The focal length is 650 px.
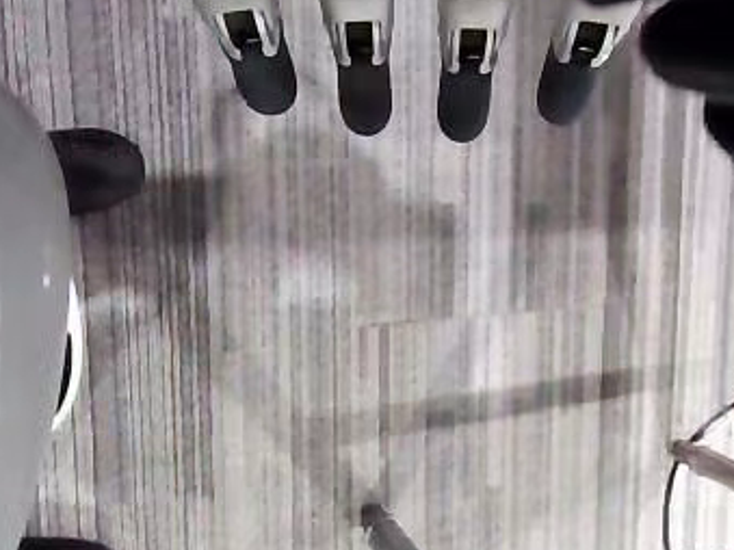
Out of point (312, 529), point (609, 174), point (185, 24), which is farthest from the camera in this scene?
point (609, 174)

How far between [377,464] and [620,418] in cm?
29.3

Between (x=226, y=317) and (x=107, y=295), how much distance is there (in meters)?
0.096

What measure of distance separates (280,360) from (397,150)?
22.6 centimetres

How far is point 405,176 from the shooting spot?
0.635m

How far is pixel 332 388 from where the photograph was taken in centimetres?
63.3

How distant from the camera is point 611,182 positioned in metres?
0.703

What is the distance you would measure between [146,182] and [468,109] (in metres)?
0.460

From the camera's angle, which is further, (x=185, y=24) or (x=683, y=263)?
(x=683, y=263)

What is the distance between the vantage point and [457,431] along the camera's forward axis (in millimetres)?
675

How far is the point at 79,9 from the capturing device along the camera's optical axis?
0.548m

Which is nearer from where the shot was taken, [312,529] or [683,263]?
[312,529]

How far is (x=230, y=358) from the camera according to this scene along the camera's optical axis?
0.606 meters

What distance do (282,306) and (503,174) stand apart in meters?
0.259

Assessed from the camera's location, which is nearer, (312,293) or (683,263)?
(312,293)

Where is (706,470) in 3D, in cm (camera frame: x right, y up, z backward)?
(38.8, -22.4, -71.2)

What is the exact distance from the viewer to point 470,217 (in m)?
0.658

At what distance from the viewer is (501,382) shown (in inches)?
26.95

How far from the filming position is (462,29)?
0.137m

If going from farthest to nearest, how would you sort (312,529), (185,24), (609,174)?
(609,174) > (312,529) > (185,24)

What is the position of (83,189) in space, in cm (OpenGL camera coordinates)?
(-21.0, 6.4, -52.2)

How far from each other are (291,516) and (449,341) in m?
0.226

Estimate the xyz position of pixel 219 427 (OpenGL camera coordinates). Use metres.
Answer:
(-0.130, -0.137, -0.608)
